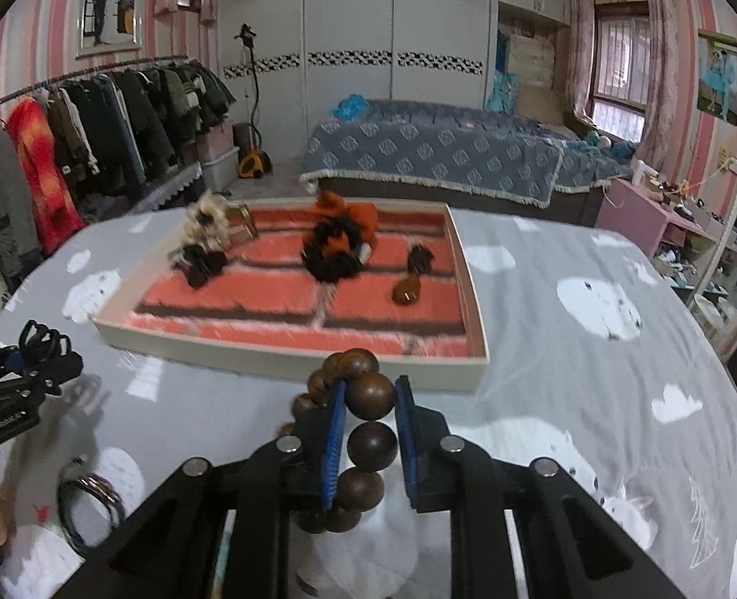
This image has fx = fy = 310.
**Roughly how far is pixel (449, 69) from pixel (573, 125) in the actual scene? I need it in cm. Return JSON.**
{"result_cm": 143.6}

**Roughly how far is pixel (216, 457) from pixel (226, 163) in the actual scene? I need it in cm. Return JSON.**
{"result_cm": 310.1}

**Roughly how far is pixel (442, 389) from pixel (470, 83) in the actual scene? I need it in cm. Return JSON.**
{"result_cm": 355.9}

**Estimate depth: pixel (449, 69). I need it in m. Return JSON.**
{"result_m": 2.556}

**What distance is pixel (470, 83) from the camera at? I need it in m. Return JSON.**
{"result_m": 2.620}

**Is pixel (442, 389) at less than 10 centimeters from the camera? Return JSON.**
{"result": false}

